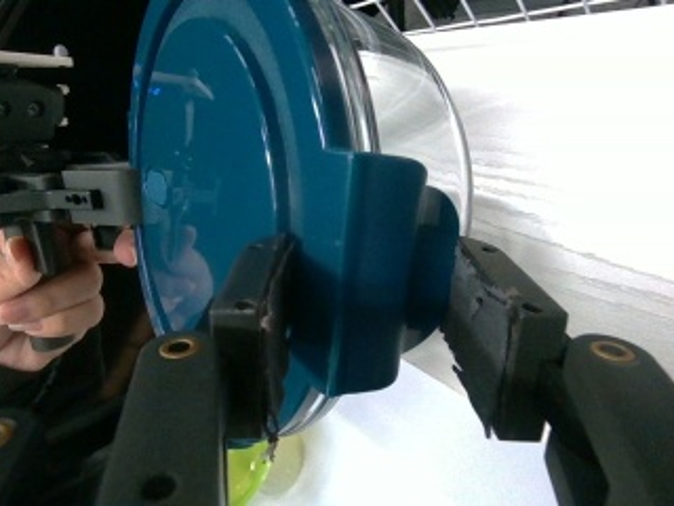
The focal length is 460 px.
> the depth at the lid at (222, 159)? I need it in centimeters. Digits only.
14
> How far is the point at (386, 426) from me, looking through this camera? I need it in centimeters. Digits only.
39
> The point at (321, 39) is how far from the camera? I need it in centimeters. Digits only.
10
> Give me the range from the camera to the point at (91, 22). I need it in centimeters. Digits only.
96
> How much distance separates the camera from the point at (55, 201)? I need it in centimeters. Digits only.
19
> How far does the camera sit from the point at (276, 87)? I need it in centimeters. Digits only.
10
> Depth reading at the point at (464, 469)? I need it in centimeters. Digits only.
33
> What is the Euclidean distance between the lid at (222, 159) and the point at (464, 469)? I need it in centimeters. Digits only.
30
